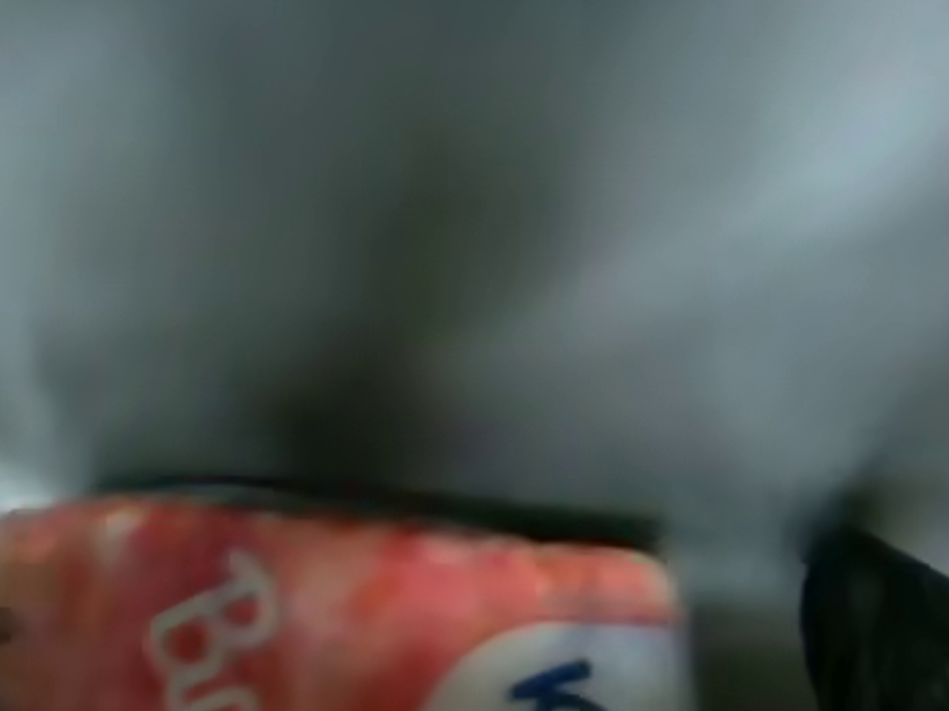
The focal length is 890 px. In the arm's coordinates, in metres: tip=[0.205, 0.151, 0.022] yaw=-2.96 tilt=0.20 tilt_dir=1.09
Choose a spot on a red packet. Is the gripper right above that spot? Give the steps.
Red packet: pixel (220, 633)
Going straight down, the gripper lands at: (406, 537)
Offset right in the image: about -0.014 m
Offset up in the image: about 0.009 m, after correcting for the viewing angle (in raw pixels, the point is below the landing spot)
Image right, in the arm's axes = (cos(yaw), sin(yaw)) = (cos(-2.96), sin(-2.96)) = (-0.984, -0.181)
Image up, in the arm's axes = (-sin(yaw), cos(yaw)) = (0.181, -0.984)
Move = offset right * image right + offset up * image up = -0.014 * (-0.984, -0.181) + 0.009 * (0.181, -0.984) = (0.015, -0.006) m
New position = tip + move = (0.205, 0.151) + (0.015, -0.006) = (0.220, 0.145) m
Distance to move = sqrt(0.015^2 + (-0.006)^2) = 0.016 m
Lined up (within 0.02 m)? 0.016 < 0.02, so yes
